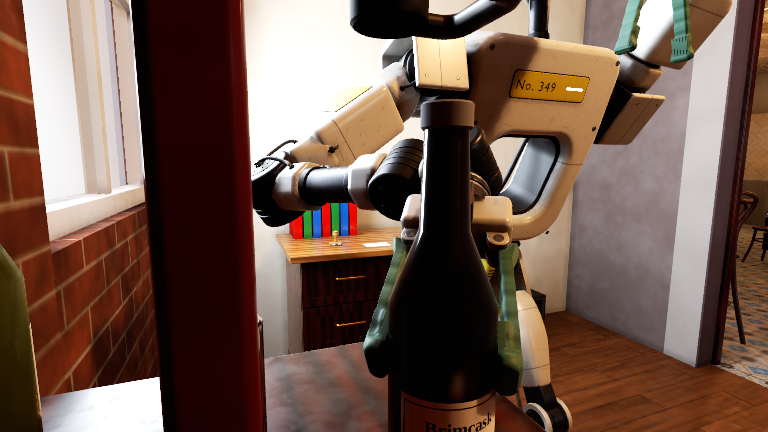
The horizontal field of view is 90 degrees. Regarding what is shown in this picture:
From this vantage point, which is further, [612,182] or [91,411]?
[612,182]

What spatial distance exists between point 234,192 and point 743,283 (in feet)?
17.593

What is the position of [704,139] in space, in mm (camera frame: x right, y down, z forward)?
(1829, -437, 2207)

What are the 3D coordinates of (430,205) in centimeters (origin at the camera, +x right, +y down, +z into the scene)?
(2.9, -0.7, 24.3)

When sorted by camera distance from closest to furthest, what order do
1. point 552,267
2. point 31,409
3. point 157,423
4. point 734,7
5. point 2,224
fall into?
point 31,409 < point 157,423 < point 2,224 < point 734,7 < point 552,267

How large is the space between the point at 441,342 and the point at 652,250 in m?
2.856

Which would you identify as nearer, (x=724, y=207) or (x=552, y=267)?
(x=724, y=207)

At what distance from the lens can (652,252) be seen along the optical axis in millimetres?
2512

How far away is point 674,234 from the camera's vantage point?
2.381 meters

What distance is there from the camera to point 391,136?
2.452 ft

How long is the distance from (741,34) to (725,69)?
0.186 meters

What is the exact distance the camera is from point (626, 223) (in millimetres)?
2670

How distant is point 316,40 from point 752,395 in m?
3.037

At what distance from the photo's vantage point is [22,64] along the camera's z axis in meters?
0.572

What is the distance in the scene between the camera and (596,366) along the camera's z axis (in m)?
2.313

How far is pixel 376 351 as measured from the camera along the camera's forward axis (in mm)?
255

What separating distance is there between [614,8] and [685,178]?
128.6 centimetres

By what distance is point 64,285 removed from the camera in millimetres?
674

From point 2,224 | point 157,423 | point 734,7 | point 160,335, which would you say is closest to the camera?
point 160,335

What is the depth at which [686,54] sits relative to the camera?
2.162 ft

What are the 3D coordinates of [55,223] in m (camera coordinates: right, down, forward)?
(-0.632, 0.014, 0.744)

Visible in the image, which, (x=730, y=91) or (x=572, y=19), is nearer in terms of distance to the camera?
(x=730, y=91)

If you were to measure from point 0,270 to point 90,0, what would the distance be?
1.060m
